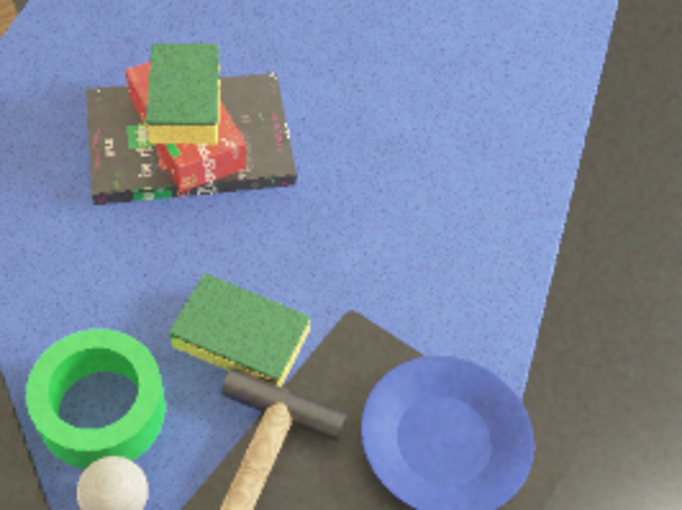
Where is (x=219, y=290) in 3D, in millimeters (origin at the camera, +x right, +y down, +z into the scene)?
(-114, 33, 802)

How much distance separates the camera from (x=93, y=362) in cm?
75.8

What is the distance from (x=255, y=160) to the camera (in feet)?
2.964

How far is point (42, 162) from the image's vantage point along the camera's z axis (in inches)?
35.41

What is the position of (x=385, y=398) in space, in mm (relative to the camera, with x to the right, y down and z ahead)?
(39, 128, 774)

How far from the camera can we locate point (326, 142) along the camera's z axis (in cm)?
95.0

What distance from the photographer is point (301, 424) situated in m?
0.749

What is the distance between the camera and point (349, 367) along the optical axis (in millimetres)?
803

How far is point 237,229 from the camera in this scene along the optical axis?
0.877 metres

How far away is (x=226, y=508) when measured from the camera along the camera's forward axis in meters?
0.694

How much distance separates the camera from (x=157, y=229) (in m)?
0.867
